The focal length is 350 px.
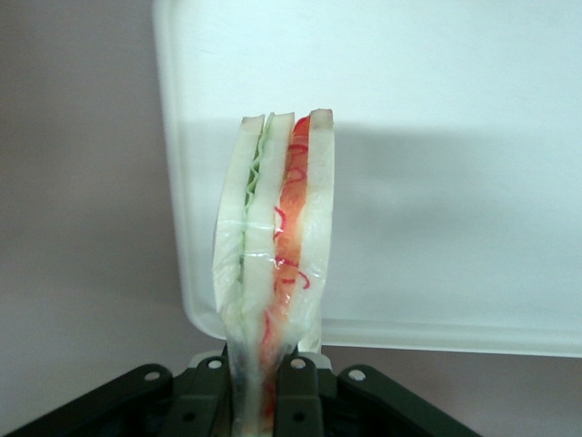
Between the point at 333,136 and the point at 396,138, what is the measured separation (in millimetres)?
103

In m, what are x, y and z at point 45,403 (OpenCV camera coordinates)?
(-0.246, 0.180, 0.350)

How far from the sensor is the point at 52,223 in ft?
0.89

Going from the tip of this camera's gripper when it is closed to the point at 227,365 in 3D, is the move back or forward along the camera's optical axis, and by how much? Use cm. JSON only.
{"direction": "back", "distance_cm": 4.6}

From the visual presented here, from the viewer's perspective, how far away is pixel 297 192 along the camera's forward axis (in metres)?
0.13

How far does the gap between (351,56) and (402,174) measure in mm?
84

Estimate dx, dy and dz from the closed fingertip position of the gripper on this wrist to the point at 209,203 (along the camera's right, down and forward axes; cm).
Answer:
(-4.9, -6.7, 9.4)

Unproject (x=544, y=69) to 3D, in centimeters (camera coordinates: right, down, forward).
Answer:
(15.3, -9.4, 21.4)

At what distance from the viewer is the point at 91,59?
223 millimetres

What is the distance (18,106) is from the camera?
0.774 feet

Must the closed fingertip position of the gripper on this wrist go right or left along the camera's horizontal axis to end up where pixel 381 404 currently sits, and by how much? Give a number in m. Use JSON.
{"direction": "right", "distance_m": 0.036}

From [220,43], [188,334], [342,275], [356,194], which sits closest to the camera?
[220,43]

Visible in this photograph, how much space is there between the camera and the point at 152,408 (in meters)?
0.10

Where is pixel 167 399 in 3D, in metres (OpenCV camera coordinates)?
(-0.038, 0.053, 0.106)

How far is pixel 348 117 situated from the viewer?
0.23 metres

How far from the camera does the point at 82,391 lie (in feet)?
1.12

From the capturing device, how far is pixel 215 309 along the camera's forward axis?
29.5 centimetres

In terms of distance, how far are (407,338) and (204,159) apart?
21.8 centimetres

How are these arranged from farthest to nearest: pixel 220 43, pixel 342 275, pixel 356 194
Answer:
pixel 342 275, pixel 356 194, pixel 220 43

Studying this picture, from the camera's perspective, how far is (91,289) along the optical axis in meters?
0.29

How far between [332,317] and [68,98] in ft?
0.82

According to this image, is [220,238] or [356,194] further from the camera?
[356,194]

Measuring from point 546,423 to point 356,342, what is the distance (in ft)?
0.68

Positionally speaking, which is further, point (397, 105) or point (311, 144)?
point (397, 105)

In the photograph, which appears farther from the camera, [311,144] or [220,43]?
[220,43]

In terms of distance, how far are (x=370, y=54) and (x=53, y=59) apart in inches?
7.89

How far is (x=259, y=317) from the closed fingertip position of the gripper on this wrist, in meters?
0.05
